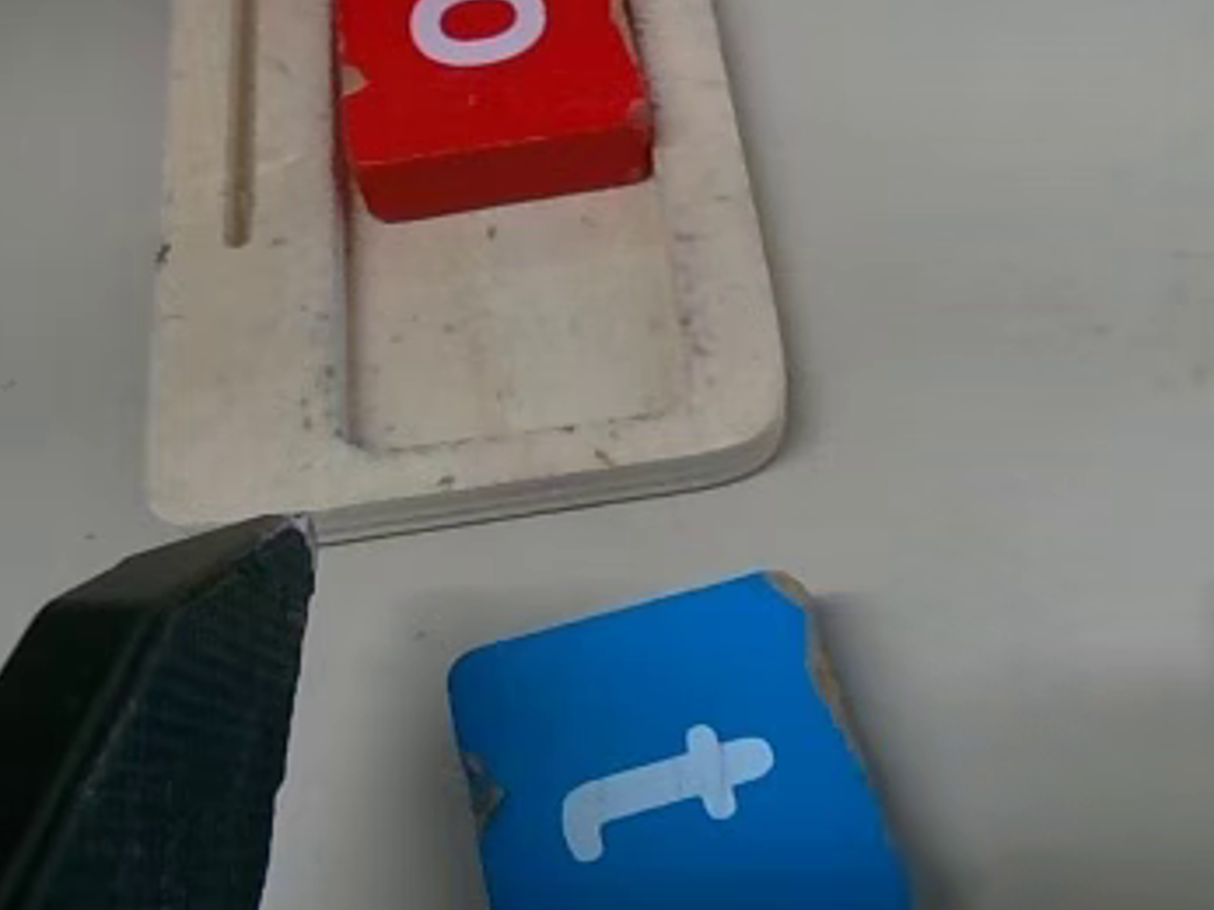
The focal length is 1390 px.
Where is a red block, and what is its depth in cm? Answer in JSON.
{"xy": [491, 75], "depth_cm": 14.3}
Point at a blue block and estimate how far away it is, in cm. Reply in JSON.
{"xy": [683, 838], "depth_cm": 10.5}
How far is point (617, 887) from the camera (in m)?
0.104
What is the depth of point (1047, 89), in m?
0.151
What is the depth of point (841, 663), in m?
0.120
